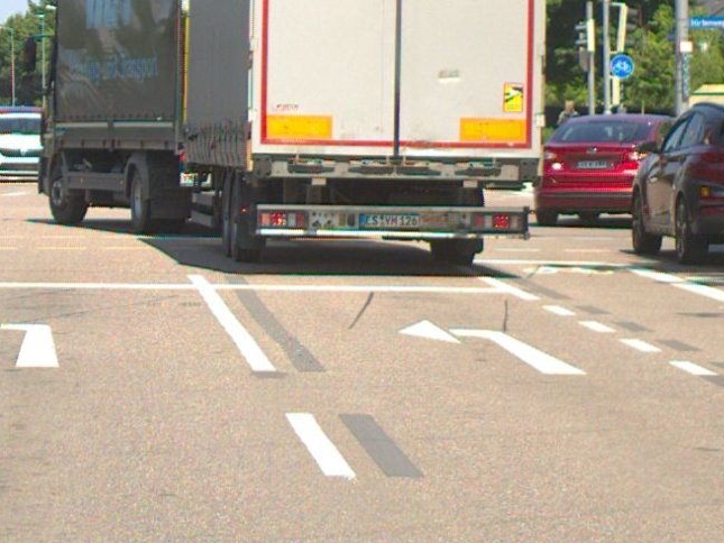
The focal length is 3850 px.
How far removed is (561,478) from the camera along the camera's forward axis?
1599 centimetres

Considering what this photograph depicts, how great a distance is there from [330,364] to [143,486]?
683 centimetres

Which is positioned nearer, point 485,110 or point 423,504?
point 423,504

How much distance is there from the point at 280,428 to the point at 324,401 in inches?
66.9

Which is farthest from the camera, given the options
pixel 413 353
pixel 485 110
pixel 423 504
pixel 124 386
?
pixel 485 110

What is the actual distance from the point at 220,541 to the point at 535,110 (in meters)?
19.5

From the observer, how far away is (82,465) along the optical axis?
1608cm

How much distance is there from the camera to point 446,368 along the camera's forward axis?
22.1 meters

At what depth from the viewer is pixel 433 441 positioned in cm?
1758

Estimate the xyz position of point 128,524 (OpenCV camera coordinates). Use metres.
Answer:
(-0.85, 0.92, 14.01)

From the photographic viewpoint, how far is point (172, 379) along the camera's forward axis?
20873mm

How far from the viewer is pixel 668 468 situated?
16.5m

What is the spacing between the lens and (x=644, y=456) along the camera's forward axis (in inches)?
671

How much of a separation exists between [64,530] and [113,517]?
40cm

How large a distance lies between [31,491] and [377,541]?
205 centimetres

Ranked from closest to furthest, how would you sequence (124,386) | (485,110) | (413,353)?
(124,386), (413,353), (485,110)

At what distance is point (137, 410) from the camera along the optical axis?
62.0ft

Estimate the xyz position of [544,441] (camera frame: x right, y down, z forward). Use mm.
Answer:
(834, 772, 17711)

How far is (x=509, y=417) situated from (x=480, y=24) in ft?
46.0

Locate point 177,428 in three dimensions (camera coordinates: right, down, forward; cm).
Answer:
(-86, 73, 1795)

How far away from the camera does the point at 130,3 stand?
45590mm

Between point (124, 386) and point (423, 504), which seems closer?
point (423, 504)
